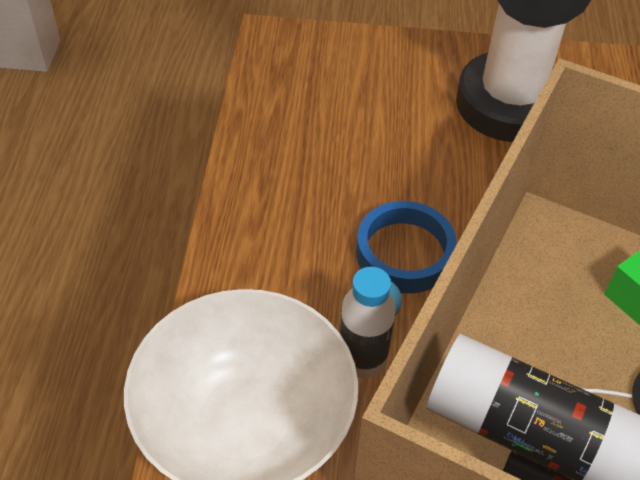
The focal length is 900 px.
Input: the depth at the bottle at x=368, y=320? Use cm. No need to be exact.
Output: 72
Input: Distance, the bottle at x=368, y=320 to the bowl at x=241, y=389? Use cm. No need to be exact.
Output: 14
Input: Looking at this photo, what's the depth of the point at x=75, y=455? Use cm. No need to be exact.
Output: 149
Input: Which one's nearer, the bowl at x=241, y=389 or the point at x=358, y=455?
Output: point at x=358, y=455
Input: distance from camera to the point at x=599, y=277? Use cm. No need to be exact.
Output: 86
